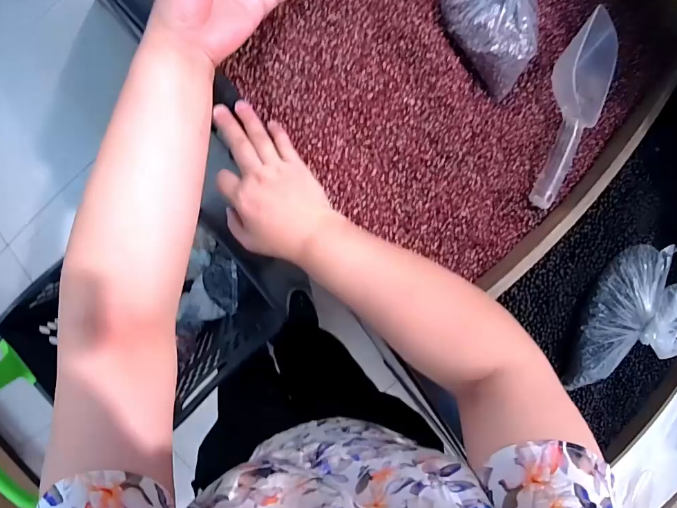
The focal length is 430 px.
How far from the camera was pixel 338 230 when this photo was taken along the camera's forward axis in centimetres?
39.2

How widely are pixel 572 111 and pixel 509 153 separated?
0.102 meters

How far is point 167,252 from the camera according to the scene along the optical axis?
27.3cm

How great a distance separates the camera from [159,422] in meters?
0.247

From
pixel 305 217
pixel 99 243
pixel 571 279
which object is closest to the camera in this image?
pixel 99 243

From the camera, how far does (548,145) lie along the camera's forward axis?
487 mm

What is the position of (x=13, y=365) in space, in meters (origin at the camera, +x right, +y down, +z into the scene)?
(-0.558, 0.203, 0.565)

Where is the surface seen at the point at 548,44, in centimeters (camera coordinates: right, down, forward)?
(29.9, -27.0, 47.0)

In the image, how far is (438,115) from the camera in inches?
17.85

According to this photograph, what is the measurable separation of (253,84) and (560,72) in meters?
0.384

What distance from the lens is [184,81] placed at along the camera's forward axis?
255 millimetres

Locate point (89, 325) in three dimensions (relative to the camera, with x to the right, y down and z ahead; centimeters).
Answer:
(-15.6, 4.7, 23.4)

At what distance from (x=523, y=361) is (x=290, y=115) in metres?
0.322

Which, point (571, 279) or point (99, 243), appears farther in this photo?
point (571, 279)

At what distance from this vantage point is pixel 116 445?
0.200 m

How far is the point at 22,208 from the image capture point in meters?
1.132

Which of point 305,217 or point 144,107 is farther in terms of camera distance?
point 305,217

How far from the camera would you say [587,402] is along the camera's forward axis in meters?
0.520

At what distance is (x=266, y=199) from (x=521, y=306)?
1.098ft

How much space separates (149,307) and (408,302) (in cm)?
20.6

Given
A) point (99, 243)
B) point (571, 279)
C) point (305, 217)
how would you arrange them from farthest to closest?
point (571, 279), point (305, 217), point (99, 243)

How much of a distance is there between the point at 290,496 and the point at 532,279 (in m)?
0.371
